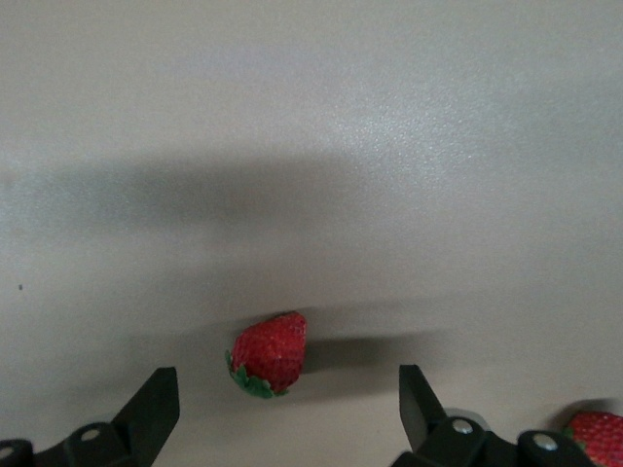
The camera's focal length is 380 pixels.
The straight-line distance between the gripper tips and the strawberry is 0.6 inches.
